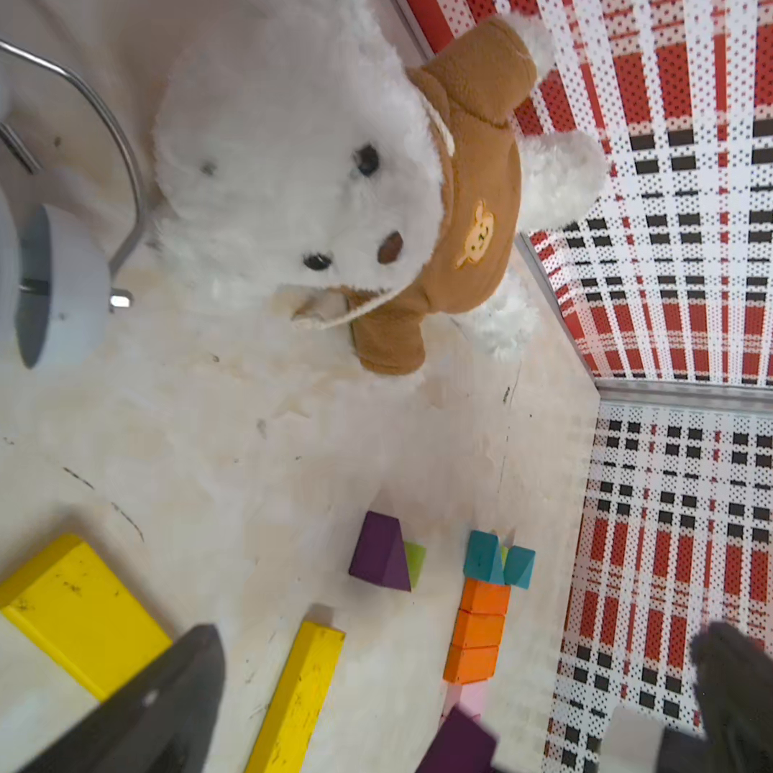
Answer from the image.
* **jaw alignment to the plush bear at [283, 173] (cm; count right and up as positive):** -6.4, 7.0
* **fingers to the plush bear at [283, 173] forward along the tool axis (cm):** 12.9
